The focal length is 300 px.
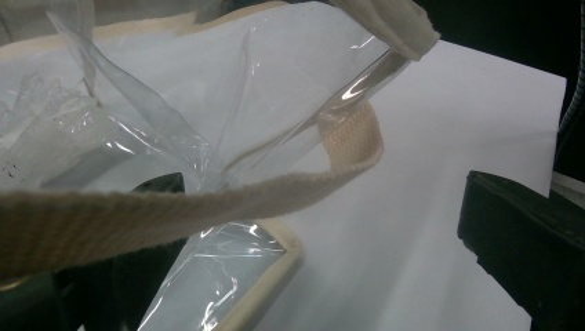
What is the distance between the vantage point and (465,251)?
20.3 centimetres

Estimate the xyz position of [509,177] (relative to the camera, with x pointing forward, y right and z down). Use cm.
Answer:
(27.0, 19.7, 1.0)

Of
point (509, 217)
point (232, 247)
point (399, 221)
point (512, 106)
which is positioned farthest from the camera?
point (512, 106)

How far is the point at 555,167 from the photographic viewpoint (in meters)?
0.302

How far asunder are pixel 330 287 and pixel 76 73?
33.5 centimetres

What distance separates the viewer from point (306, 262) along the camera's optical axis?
0.183 metres

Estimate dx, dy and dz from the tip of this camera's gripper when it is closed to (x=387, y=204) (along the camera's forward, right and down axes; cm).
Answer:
(11.4, 6.2, 2.2)

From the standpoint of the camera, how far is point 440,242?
0.678 ft

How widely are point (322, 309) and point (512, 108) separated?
368mm

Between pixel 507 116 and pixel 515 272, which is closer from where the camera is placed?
pixel 515 272

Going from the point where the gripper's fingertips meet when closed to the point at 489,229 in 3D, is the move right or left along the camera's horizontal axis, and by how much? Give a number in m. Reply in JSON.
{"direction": "right", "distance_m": 0.039}

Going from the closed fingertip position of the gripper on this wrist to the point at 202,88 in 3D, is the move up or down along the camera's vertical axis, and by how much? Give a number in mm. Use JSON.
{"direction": "up", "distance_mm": 91}

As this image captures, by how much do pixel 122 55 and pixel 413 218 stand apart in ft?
1.202

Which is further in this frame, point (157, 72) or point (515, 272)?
point (157, 72)

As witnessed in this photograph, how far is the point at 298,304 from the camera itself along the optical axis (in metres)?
0.164

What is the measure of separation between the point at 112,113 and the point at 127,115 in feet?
0.044

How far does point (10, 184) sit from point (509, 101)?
0.520 m

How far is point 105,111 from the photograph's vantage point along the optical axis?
26.6cm

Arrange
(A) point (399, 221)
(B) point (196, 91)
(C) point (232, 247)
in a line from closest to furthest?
(C) point (232, 247)
(A) point (399, 221)
(B) point (196, 91)

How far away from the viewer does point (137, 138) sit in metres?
0.252

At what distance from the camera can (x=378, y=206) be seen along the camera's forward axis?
0.225 metres

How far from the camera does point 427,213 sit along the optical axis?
0.226 meters

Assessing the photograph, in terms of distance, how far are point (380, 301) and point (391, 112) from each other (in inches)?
8.72

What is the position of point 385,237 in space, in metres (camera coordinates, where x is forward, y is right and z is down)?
(0.204, 0.063, 0.049)

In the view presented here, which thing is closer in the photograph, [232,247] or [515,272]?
[515,272]

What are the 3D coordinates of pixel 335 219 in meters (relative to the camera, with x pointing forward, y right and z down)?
(0.211, 0.030, 0.038)

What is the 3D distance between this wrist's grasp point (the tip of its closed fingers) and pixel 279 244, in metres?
0.085
